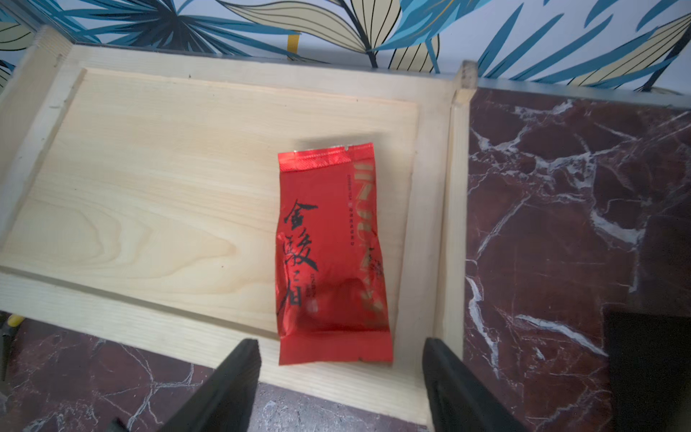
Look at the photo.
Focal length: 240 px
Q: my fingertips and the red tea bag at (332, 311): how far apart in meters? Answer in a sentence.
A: Measured from the fingertips, the red tea bag at (332, 311) is 0.020m away.
